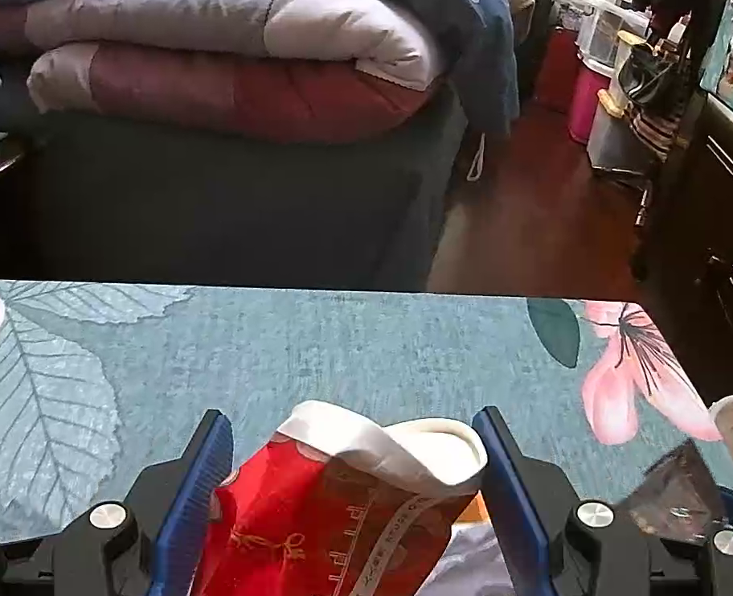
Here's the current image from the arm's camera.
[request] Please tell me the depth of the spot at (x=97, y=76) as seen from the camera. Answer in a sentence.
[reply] In this image, the depth of the spot at (x=97, y=76) is roughly 50.6cm.
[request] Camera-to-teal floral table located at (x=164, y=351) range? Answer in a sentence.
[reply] The teal floral table located at (x=164, y=351) lies at roughly 28.7cm from the camera.
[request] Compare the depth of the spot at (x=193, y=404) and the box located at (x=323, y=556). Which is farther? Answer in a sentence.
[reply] Of the spot at (x=193, y=404) and the box located at (x=323, y=556), the one farther from the camera is the spot at (x=193, y=404).
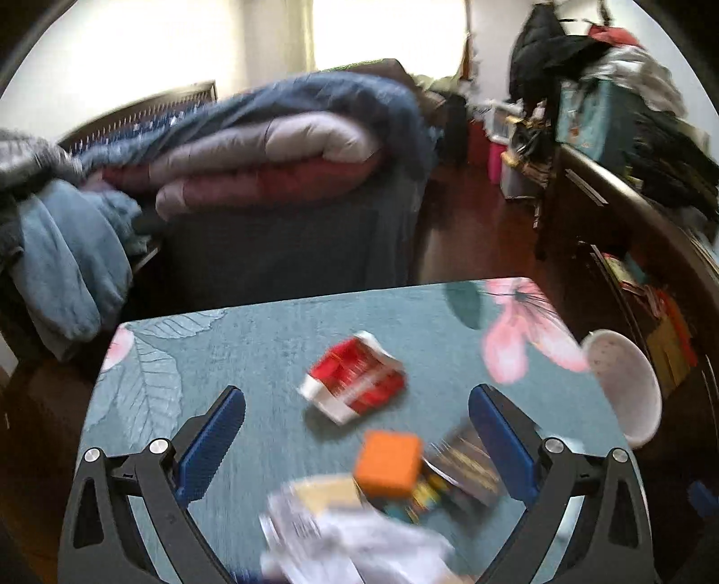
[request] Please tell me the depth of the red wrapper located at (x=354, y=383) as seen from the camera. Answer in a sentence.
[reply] In this image, the depth of the red wrapper located at (x=354, y=383) is roughly 19.9cm.
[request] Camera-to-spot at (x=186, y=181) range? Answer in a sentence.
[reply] The spot at (x=186, y=181) lies at roughly 48.9cm from the camera.
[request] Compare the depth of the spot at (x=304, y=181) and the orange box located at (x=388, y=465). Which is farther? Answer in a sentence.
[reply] Of the spot at (x=304, y=181) and the orange box located at (x=388, y=465), the one farther from the camera is the spot at (x=304, y=181).
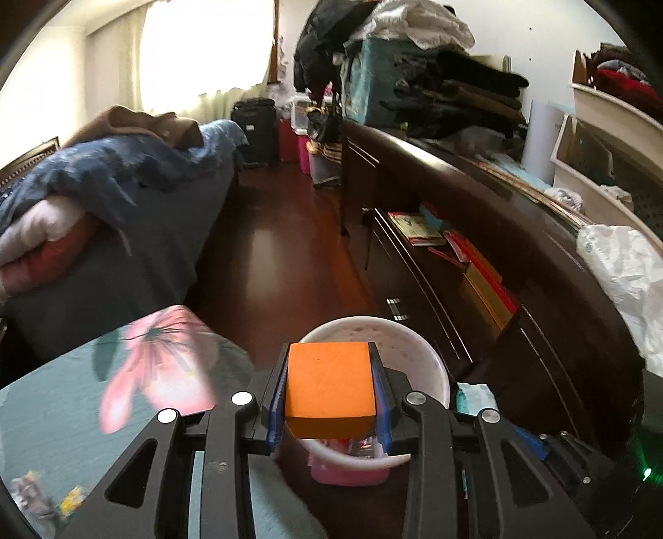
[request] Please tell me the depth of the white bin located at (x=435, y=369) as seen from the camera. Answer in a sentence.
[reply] In this image, the depth of the white bin located at (x=435, y=369) is roughly 32.0cm.
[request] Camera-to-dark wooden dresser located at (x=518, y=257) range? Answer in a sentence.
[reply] The dark wooden dresser located at (x=518, y=257) lies at roughly 26.0cm from the camera.
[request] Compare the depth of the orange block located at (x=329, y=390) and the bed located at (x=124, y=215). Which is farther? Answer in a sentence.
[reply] Of the orange block located at (x=329, y=390) and the bed located at (x=124, y=215), the one farther from the camera is the bed.
